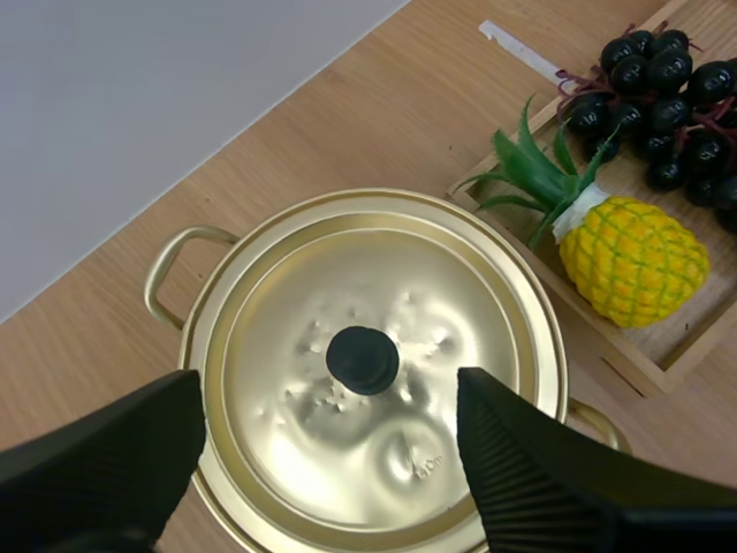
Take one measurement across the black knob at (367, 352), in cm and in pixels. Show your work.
Actual size ≈ 2.4 cm
Endpoints: (344, 384), (382, 333)
Size in pixels = √((382 − 344)² + (384 − 333)²) = 64 px
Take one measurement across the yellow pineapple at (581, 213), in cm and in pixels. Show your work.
Actual size ≈ 11.8 cm
Endpoints: (494, 135), (682, 303)
Size in pixels = √((682 − 494)² + (303 − 135)²) = 252 px
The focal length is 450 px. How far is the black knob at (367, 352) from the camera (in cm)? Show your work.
Depth = focal length × actual size ÷ size in pixels = 450 × 2.4 ÷ 64 = 16.9 cm
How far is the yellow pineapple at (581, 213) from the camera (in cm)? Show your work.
Depth = focal length × actual size ÷ size in pixels = 450 × 11.8 ÷ 252 = 21.1 cm
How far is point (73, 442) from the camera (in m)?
0.072
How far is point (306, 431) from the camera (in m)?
0.191
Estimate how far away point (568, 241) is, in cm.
22.7
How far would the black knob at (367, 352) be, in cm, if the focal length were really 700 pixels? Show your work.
Depth = focal length × actual size ÷ size in pixels = 700 × 2.4 ÷ 64 = 26.2 cm
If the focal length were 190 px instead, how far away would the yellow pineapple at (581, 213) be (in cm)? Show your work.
Depth = focal length × actual size ÷ size in pixels = 190 × 11.8 ÷ 252 = 8.9 cm
